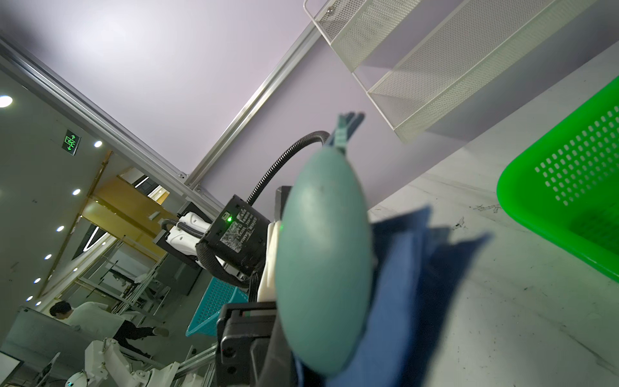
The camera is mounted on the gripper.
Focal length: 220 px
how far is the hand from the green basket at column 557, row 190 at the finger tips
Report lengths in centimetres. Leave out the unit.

37.0

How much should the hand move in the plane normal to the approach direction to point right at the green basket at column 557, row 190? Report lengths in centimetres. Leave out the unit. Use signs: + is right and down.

(32.2, 3.9)

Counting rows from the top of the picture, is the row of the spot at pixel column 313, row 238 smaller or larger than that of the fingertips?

smaller

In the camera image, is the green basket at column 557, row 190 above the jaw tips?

yes

